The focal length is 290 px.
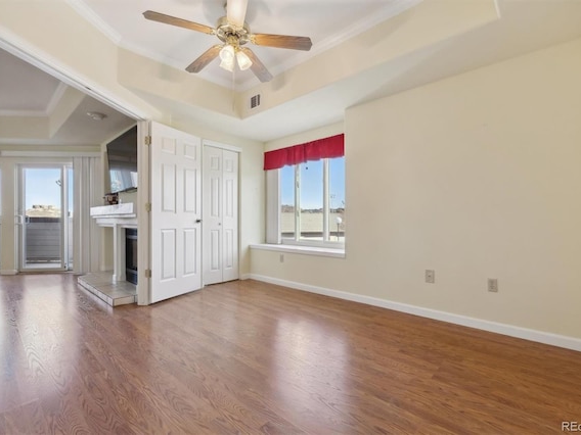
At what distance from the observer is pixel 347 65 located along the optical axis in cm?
270

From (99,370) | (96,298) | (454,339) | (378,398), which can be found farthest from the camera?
(96,298)

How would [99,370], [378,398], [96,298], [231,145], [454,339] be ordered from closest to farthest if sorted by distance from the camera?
[378,398]
[99,370]
[454,339]
[96,298]
[231,145]

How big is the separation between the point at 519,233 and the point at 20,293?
5754mm

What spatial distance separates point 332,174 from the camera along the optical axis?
13.8 ft

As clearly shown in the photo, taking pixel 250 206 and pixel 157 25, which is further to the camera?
pixel 250 206

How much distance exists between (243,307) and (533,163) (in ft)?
9.92

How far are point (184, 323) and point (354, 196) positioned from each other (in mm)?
2265

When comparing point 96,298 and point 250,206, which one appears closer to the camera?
point 96,298

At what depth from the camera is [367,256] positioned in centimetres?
334

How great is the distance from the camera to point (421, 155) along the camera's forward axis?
2.91 metres

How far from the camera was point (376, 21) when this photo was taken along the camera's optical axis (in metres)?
2.48

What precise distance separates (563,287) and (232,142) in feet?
13.9

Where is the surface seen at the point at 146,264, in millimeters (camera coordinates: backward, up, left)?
(-3409, -548, 1649)

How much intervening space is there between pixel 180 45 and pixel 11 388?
9.84 feet

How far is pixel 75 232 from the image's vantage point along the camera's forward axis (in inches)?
223

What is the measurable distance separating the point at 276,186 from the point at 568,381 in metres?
4.05

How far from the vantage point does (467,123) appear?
2611 mm

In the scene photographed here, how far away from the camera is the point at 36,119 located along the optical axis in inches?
204

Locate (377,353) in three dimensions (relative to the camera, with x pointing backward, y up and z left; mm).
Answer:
(-2091, -994, -640)

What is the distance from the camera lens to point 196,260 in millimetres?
3973

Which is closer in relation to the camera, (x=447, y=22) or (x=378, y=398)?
(x=378, y=398)

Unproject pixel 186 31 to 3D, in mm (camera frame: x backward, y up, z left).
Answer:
(-2713, 1720, 952)
